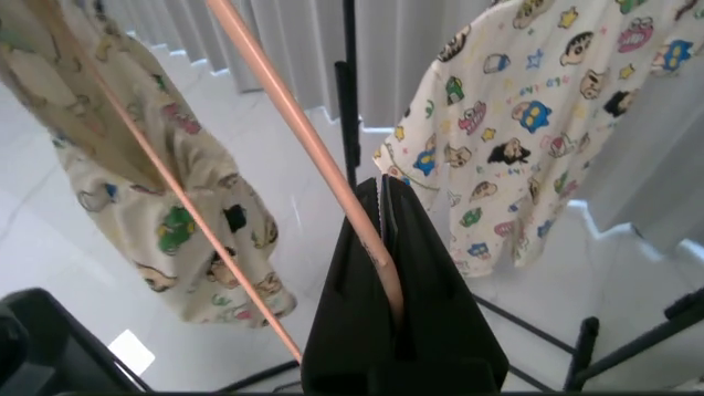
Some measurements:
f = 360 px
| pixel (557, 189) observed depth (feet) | 2 |
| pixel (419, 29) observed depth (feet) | 4 |
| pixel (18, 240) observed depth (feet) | 4 |
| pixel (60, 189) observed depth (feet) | 5 |
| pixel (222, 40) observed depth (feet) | 6 |
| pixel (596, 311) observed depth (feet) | 4 |
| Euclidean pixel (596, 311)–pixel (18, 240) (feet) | 7 |
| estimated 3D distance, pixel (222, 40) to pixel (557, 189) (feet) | 5 |
